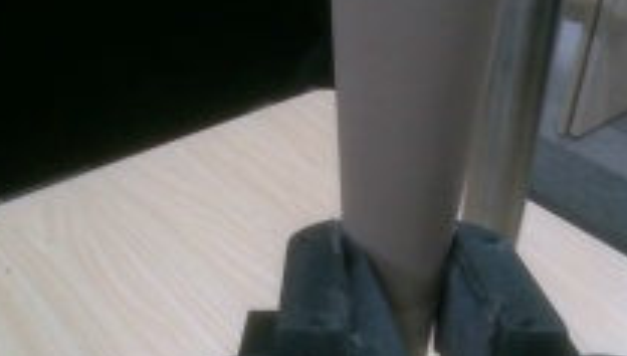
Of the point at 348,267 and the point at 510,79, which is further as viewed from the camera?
the point at 510,79

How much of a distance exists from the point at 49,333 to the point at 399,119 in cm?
45.5

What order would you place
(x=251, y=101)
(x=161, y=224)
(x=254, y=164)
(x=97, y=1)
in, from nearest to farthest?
(x=161, y=224) < (x=254, y=164) < (x=97, y=1) < (x=251, y=101)

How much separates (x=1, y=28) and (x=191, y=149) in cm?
22.7

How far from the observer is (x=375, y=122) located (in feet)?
0.27

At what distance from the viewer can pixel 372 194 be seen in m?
0.09

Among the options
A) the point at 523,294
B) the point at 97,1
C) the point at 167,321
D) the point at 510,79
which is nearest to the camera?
the point at 523,294

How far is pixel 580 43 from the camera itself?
2139 mm

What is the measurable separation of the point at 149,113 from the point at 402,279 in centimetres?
75.0

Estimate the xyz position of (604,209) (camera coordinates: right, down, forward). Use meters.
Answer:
(0.907, 0.100, 2.014)

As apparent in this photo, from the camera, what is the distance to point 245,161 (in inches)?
25.92

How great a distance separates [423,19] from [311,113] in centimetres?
67.1

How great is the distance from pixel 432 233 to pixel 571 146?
239.0 centimetres

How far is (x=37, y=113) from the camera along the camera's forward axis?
730mm

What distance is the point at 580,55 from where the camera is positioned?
2150 mm

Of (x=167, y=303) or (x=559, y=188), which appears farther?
(x=559, y=188)

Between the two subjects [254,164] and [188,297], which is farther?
[254,164]

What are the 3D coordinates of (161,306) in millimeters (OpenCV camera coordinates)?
(-115, 97, 492)

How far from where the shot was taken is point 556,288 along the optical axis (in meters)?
0.51

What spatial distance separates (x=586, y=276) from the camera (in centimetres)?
51.8

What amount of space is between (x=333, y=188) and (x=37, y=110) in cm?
34.8

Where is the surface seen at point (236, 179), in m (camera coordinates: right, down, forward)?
(-0.073, 0.002, 0.632)

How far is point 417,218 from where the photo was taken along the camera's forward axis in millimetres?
89
